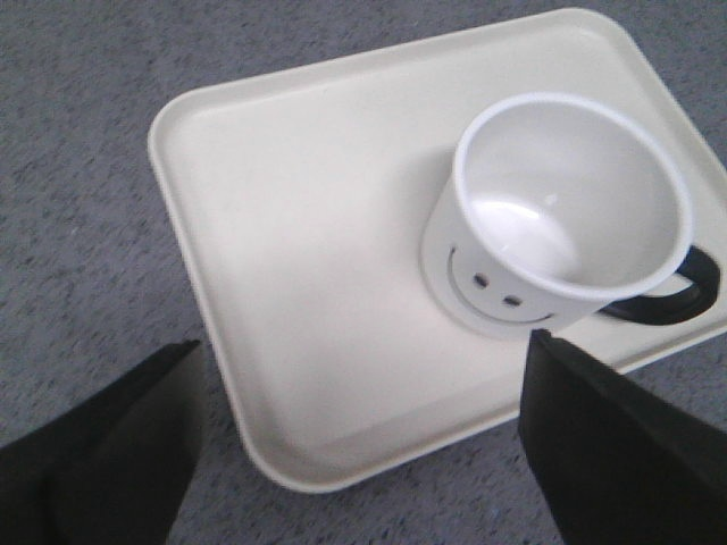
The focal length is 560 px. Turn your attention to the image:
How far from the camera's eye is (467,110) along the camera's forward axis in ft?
1.082

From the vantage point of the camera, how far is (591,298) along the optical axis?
0.659 ft

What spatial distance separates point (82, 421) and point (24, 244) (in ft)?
0.754

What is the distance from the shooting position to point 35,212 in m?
0.277

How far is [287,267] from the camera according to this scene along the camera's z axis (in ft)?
0.920

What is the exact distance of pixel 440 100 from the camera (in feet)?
1.084

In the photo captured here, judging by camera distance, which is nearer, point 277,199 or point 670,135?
point 277,199

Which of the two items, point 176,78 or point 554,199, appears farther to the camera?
point 176,78

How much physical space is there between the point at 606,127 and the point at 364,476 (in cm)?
17.9

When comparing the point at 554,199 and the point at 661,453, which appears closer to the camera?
the point at 661,453

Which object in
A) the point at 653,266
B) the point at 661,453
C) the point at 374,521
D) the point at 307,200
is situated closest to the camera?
the point at 661,453

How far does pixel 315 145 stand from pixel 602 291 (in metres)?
0.171

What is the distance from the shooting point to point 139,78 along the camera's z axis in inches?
12.37

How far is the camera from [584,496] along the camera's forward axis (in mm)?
87

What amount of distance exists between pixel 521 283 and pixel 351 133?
6.01 inches

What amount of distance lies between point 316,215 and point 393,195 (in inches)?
1.73

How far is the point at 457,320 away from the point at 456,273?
49mm

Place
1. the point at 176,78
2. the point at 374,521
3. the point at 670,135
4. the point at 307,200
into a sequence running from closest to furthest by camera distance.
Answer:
the point at 374,521, the point at 307,200, the point at 176,78, the point at 670,135

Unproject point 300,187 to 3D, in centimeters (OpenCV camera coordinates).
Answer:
(-3.4, -3.2, 29.8)

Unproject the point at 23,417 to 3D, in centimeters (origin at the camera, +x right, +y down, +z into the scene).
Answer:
(-14.6, 7.3, 24.1)

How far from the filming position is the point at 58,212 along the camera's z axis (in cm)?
27.8

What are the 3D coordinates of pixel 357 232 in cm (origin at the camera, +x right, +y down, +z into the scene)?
(-0.4, -0.8, 29.2)

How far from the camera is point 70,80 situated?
1.013 ft
